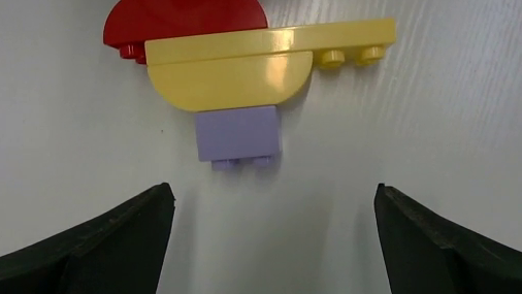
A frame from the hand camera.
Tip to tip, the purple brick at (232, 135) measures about 3.2cm.
